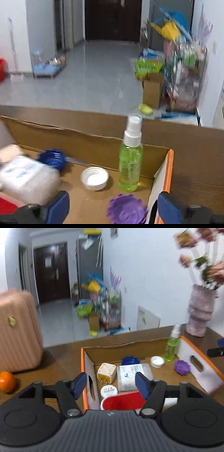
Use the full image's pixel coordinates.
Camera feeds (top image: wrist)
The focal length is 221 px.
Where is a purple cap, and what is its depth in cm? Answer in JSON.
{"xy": [127, 212], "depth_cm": 29.4}
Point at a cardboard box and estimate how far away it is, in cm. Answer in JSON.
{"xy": [84, 137], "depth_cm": 36.2}
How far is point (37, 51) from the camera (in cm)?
264.8
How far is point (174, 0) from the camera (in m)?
2.26
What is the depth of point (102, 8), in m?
3.94
